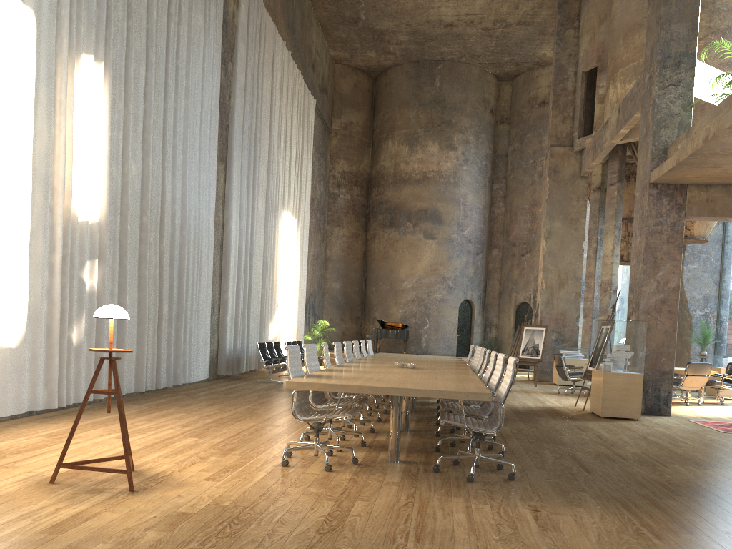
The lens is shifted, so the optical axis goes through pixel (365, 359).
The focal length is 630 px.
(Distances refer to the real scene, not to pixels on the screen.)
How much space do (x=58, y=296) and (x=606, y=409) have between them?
25.8 feet

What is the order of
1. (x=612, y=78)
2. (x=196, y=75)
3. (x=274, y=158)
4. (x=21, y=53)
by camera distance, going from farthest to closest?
(x=274, y=158) > (x=612, y=78) > (x=196, y=75) > (x=21, y=53)

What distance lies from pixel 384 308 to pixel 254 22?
1256cm

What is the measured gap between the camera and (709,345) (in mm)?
16490

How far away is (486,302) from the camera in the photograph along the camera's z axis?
25.9m

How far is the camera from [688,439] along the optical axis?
314 inches

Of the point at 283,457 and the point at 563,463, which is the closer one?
the point at 283,457

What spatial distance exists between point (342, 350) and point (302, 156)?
864 centimetres

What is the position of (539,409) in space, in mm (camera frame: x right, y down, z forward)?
(2909, 848, 10542)

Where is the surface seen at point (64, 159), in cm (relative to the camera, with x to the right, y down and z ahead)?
(-351, -234, 732)

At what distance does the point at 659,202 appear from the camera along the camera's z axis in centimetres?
1040

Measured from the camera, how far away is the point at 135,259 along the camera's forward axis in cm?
925

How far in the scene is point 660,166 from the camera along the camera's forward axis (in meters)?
9.93

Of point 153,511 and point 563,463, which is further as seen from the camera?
point 563,463

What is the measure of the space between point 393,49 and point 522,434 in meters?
19.8

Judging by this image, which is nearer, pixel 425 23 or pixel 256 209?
pixel 256 209

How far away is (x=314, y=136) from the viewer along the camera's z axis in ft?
71.3

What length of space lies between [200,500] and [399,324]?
63.3 ft

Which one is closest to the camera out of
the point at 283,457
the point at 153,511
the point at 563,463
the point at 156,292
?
the point at 153,511

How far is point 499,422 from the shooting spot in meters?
5.13

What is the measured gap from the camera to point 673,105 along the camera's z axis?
10321mm

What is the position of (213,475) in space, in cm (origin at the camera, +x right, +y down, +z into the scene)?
(-119, 91, 489)

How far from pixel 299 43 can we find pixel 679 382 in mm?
14376
